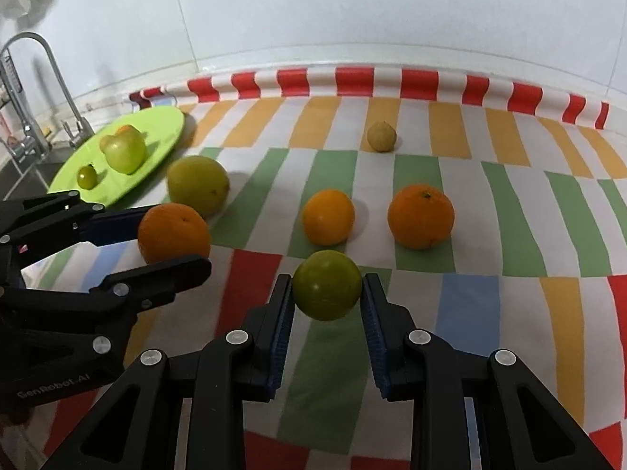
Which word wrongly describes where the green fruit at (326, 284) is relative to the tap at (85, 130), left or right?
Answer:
left
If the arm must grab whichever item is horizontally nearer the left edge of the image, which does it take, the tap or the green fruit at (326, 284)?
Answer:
the tap
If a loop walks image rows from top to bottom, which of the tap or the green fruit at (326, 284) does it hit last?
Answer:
the green fruit
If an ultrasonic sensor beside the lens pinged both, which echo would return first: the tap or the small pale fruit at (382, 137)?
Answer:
the small pale fruit
